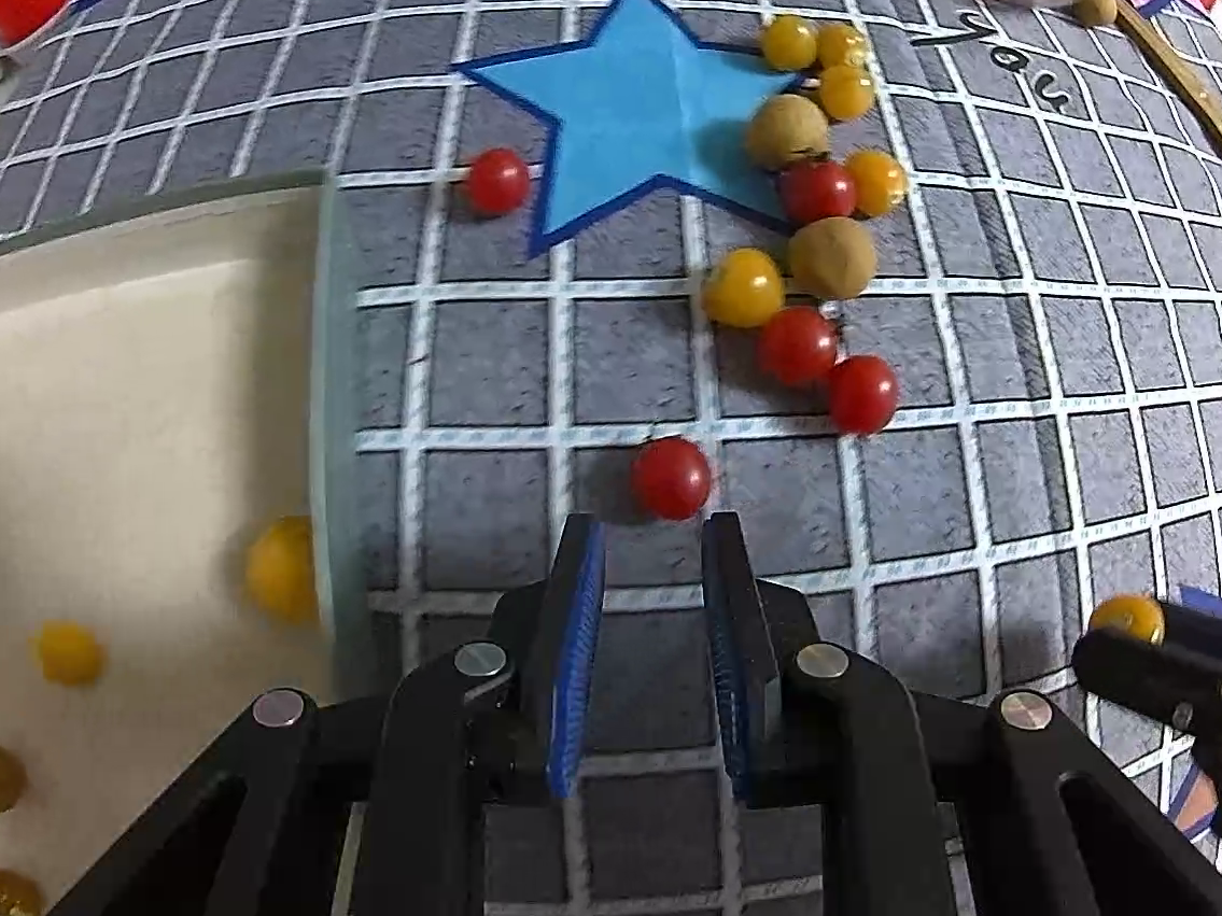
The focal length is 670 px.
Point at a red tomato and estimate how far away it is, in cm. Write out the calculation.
Pixel: (671, 478)
Opposite edges: (661, 439), (683, 520)
Span in pixels = √((683 − 661)² + (520 − 439)²) = 84 px
Real span ≈ 2.1 cm
Depth = focal length × real span ÷ span in pixels = 670 × 2.1 ÷ 84 = 16.8 cm
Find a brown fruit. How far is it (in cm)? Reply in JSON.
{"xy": [830, 257], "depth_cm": 18.1}
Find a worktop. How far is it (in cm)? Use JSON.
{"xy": [1132, 316], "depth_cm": 20.8}
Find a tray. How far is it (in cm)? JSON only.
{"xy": [87, 403], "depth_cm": 16.0}
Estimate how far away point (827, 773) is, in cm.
6.6
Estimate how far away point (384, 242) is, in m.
0.192
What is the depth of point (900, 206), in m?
0.213
